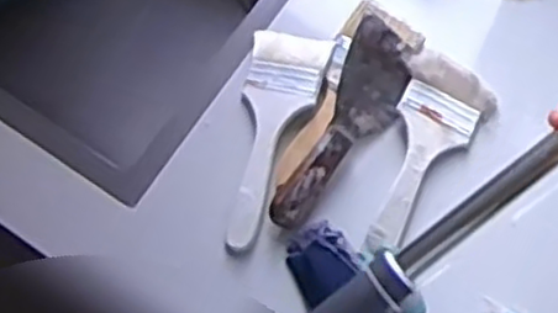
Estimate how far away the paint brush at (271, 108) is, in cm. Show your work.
Edges: (291, 34), (243, 253)
Physical size parallel to the image plane ~ 19.6 cm
Size in the image = sqrt((291 - 243)**2 + (253 - 34)**2) = 224 px
Focal length ~ 870 px
Depth = focal length * physical size / size in the image = 870 * 19.6 / 224 = 76.1 cm
